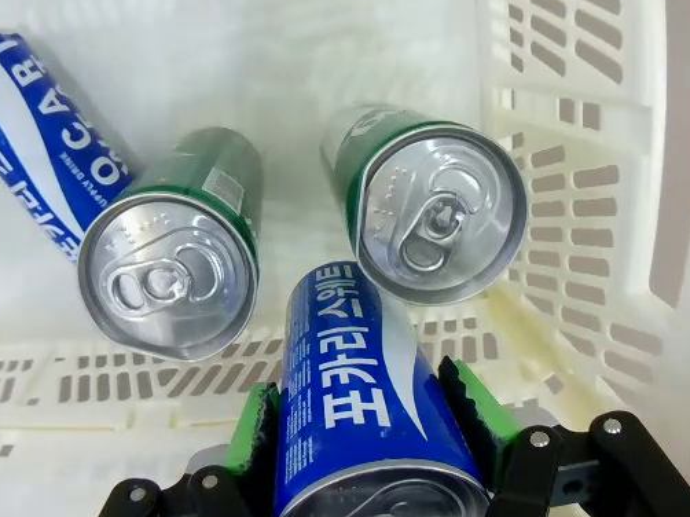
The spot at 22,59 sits 7.4 inches from the camera.
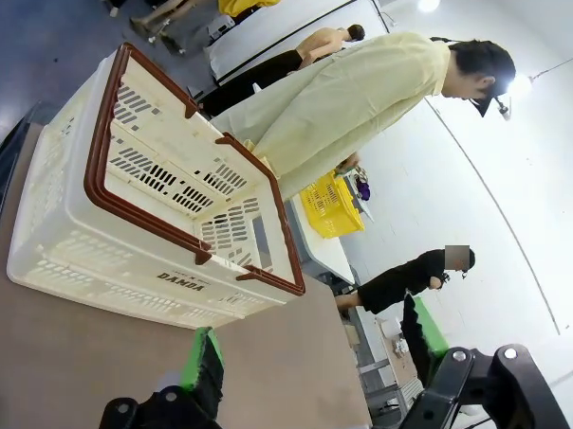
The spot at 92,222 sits 10.9 inches from the camera.
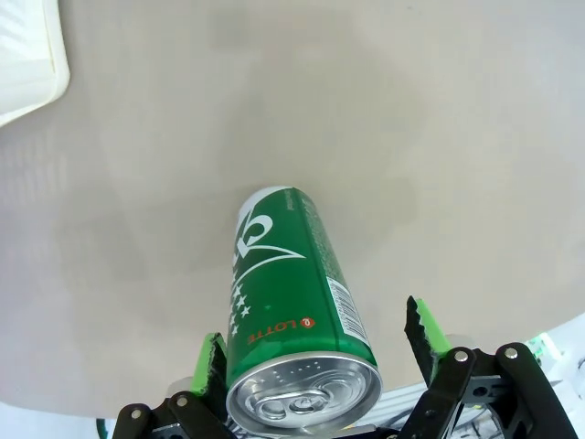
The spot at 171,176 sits 7.6 inches from the camera.
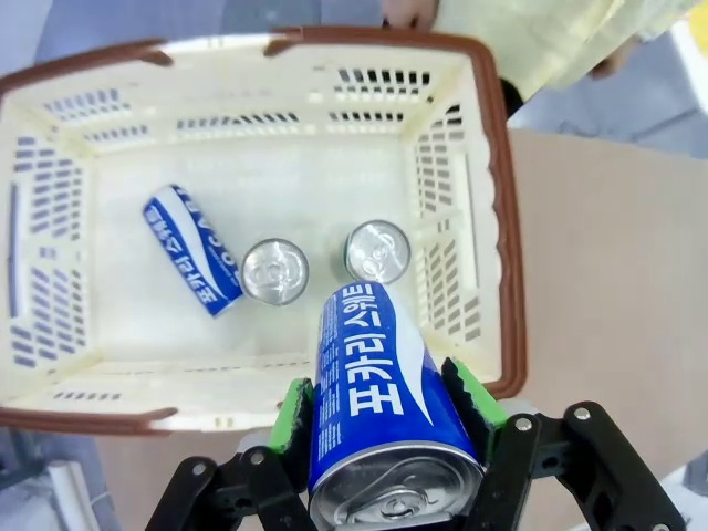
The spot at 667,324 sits 20.0 inches from the camera.
